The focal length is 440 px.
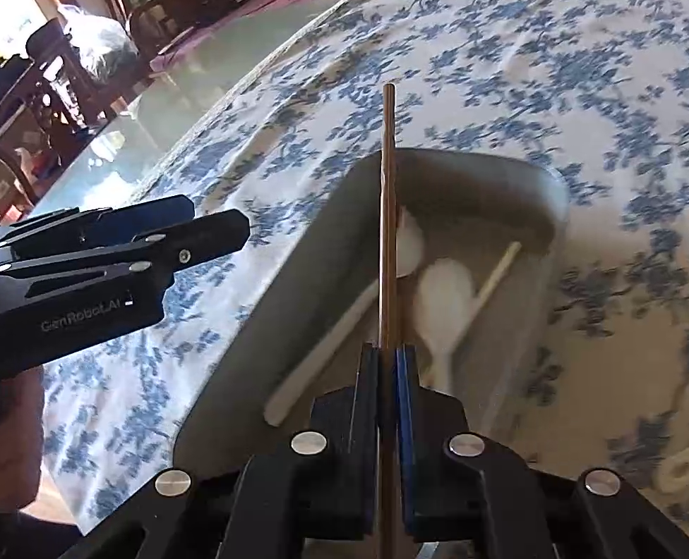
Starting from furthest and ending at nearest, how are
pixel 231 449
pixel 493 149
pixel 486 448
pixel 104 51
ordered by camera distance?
pixel 104 51 → pixel 493 149 → pixel 231 449 → pixel 486 448

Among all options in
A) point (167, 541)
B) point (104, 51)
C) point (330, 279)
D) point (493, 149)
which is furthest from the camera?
point (104, 51)

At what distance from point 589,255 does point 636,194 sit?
5.8 cm

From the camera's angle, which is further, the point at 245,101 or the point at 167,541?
the point at 245,101

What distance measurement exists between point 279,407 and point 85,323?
13.0 cm

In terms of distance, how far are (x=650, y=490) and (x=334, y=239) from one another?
0.204 meters

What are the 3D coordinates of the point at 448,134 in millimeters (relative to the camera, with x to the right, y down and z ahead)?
(79, -112, 315)

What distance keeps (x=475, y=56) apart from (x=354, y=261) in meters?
0.269

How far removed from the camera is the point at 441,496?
71 mm

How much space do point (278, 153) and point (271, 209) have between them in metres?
0.078

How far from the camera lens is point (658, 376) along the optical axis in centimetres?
16.0

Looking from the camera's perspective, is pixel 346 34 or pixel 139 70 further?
pixel 139 70

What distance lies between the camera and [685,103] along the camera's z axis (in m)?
0.240

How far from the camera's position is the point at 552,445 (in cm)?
16.7

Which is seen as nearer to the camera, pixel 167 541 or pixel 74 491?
pixel 167 541

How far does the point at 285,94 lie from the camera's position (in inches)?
18.10

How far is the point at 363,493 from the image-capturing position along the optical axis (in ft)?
0.241

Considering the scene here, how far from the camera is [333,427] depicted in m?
0.091

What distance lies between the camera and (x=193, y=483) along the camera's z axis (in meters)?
0.072

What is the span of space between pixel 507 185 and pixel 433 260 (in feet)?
0.203

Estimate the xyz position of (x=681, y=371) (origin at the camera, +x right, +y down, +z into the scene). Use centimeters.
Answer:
(15.5, 4.7, 15.5)

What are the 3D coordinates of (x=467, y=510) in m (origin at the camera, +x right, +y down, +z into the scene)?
(0.021, 0.042, 0.068)

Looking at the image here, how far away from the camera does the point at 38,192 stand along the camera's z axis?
3.482 ft
